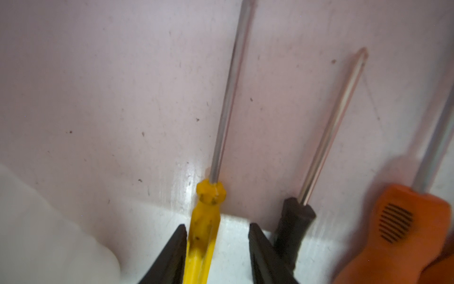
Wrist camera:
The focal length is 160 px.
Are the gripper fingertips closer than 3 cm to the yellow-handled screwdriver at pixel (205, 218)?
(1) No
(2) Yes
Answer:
2
